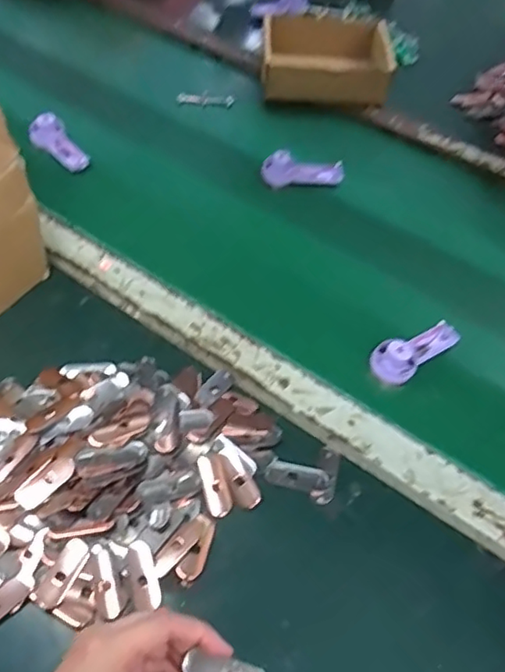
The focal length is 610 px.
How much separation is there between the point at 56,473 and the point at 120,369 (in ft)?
0.364

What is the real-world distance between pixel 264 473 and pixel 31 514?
7.15 inches

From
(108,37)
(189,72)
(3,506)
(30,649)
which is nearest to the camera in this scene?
(30,649)

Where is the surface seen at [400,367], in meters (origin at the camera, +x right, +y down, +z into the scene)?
(0.133, 0.029, 0.557)

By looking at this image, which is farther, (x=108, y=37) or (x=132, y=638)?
(x=108, y=37)

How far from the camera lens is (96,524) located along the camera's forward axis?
0.443m

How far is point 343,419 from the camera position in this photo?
0.528m

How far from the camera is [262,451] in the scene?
0.499 m

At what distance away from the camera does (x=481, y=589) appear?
45.6 cm

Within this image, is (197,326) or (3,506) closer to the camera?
(3,506)

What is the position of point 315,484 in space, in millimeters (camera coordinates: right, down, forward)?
(51, 120, 487)

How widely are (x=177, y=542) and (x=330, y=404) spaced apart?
0.589ft

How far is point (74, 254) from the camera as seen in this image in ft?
2.032

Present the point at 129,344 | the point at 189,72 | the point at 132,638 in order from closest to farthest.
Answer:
the point at 132,638, the point at 129,344, the point at 189,72

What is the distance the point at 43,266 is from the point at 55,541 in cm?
27.5

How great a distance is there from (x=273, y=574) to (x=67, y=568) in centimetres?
15.0

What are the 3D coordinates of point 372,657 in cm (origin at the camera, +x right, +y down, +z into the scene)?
(8.3, 22.2, 41.3)

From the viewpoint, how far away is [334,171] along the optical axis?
2.410ft

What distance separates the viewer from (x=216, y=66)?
2.849 feet

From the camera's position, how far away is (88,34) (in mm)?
951

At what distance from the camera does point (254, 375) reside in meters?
0.550

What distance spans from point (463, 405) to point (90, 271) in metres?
0.384

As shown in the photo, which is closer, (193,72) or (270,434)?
(270,434)
